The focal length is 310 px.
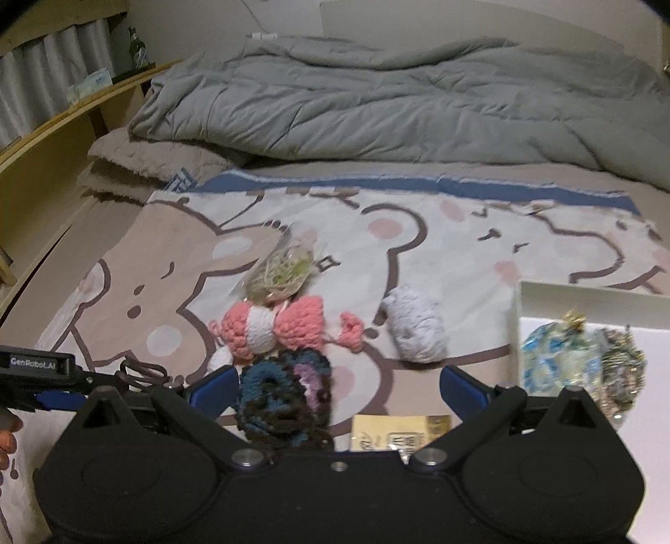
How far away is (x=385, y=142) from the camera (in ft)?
1.892

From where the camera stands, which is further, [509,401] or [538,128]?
[538,128]

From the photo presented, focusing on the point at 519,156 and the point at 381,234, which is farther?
the point at 519,156

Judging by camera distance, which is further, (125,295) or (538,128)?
(538,128)

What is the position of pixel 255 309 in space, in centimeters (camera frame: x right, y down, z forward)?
(-8.1, 1.9, 28.4)

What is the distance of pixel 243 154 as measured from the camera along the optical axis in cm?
67.0

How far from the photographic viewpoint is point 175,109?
0.539 metres

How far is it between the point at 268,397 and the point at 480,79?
840mm

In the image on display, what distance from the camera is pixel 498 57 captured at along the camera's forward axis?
62.5 centimetres

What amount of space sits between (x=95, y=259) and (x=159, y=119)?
0.338 meters

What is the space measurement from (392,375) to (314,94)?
0.628 m

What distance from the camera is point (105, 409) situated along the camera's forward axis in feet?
0.211

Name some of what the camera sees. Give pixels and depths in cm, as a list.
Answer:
- dark crochet scrunchie (285, 398): 20.9 cm

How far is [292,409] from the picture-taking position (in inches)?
7.87

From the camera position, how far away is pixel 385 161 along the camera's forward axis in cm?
59.4

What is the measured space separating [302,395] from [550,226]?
394 mm

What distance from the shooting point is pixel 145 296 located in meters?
0.389

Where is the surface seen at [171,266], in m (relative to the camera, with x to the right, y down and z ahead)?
(-0.265, -0.035, 0.429)
